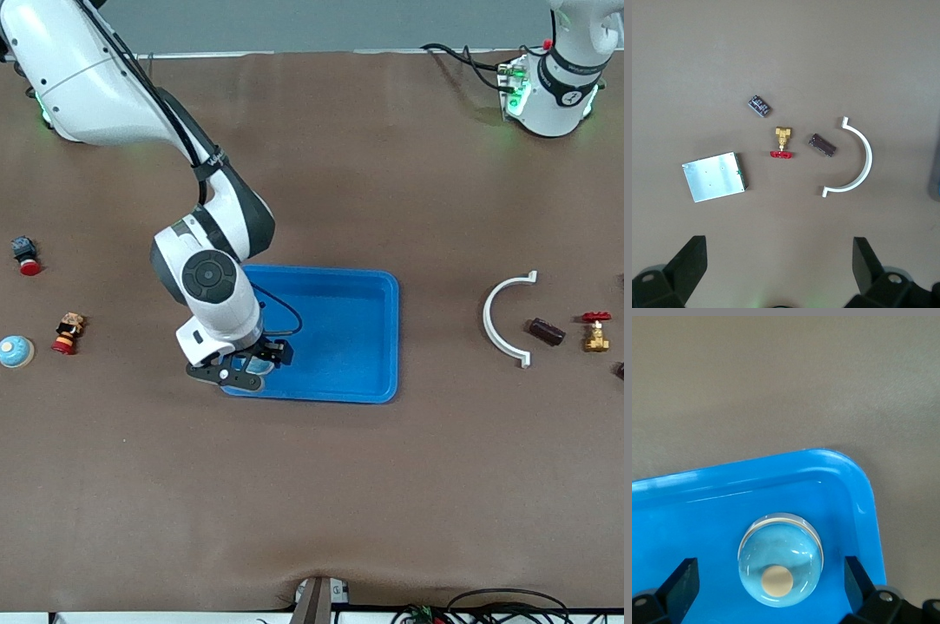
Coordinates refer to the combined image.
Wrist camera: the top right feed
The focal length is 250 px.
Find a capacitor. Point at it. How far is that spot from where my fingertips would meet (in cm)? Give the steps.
Where the fingertips would meet: at (779, 250), depth ~ 16.4 cm
Capacitor: at (822, 145), depth ~ 58.2 cm
Ahead = object depth - fingertip depth = 58.2 - 16.4 = 41.8 cm
Right of the fingertips ~ 7.4 cm
Down from the fingertips ~ -8.9 cm
Total distance = sqrt(ahead**2 + right**2 + down**2) = sqrt(41.8**2 + 7.4**2 + (-8.9)**2) = 43.4 cm
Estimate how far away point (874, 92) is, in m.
0.58
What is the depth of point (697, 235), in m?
0.66
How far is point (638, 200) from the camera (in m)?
0.65
